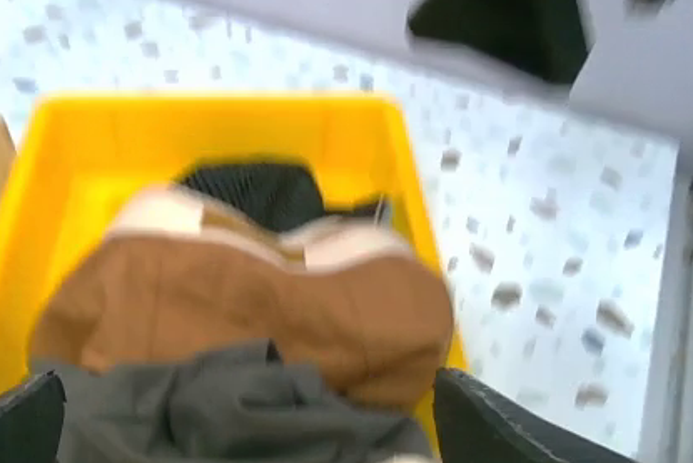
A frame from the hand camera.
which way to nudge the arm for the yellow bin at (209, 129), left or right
left
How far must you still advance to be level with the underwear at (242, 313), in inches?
about 4 inches
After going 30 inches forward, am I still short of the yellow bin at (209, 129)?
no
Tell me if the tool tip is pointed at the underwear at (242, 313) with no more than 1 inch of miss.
no
